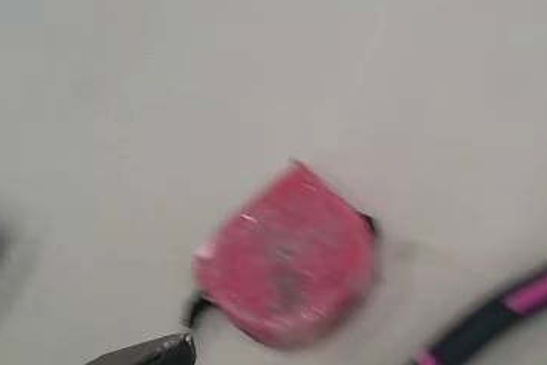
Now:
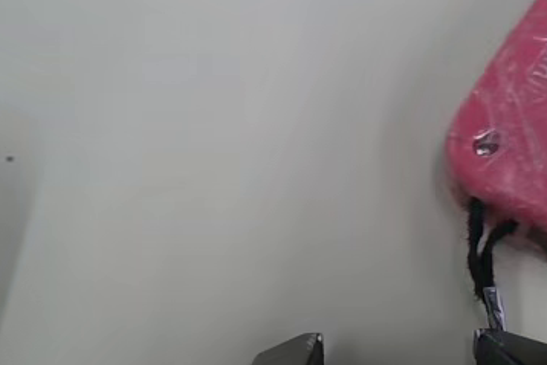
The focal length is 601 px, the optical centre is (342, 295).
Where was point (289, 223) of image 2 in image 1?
[181, 299]
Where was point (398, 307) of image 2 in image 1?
[211, 349]
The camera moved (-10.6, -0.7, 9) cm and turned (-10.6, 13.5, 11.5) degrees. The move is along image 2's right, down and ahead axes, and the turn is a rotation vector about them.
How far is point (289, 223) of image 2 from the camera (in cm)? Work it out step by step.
Match in image 1: (181, 299)
Lens distortion: small
Corrected for the turn = (181, 299) rotated by (10.6, -13.5, -11.5) degrees = (6, 233)
Shift in x = 6 - 289 = -283 px
Pixels from centre = 6 - 342 = -336 px
Depth = (focal length * move right - pixels from centre * move ahead) / shift = (601 * (-10.6) - (-336) * 9) / (-283) = (-6370.6 - (-3024)) / (-283) = -3346.6 / (-283) = 11.8 cm
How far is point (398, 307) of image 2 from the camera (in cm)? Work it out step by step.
Match in image 1: (211, 349)
Lens distortion: small
Corrected for the turn = (211, 349) rotated by (10.6, -13.5, -11.5) degrees = (56, 280)
Shift in x = 56 - 398 = -342 px
Pixels from centre = 56 - 342 = -286 px
Depth = (focal length * move right - pixels from centre * move ahead) / shift = (601 * (-10.6) - (-286) * 9) / (-342) = (-6370.6 - (-2574)) / (-342) = -3796.6 / (-342) = 11.1 cm
